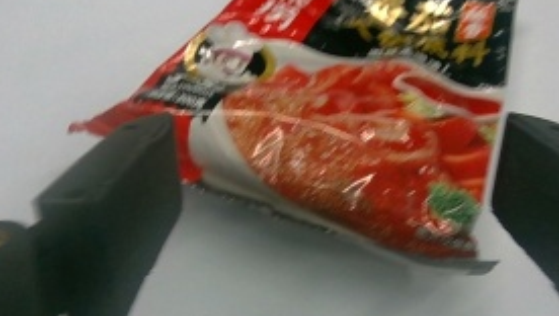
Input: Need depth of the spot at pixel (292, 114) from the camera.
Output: 6.4 inches.
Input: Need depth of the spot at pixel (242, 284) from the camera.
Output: 6.5 inches.
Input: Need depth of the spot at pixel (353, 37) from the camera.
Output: 8.8 inches.
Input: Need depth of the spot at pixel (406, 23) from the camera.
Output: 9.1 inches.
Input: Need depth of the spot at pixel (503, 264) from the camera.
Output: 6.7 inches.
